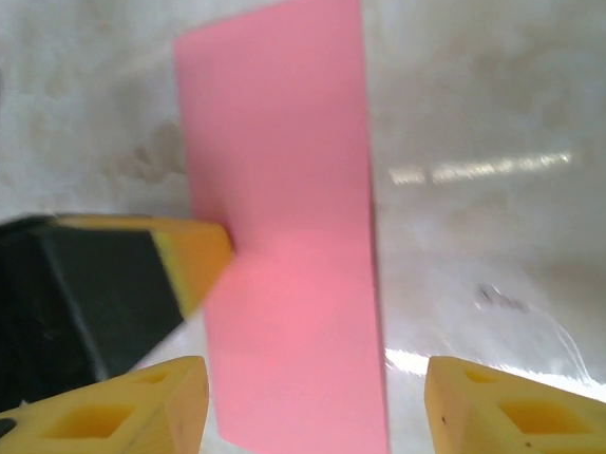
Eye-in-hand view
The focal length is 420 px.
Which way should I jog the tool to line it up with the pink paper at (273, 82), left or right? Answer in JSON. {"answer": "left"}
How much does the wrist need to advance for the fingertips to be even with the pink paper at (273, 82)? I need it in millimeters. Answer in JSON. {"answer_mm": 94}
